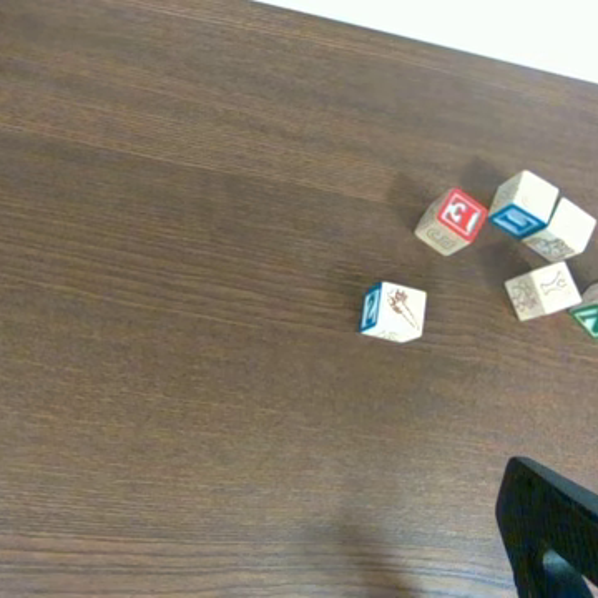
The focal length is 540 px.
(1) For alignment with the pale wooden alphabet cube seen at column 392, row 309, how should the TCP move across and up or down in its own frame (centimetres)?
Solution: 10 to the right, then 8 down
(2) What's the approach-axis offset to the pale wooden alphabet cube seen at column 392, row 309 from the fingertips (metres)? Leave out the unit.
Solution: 0.23
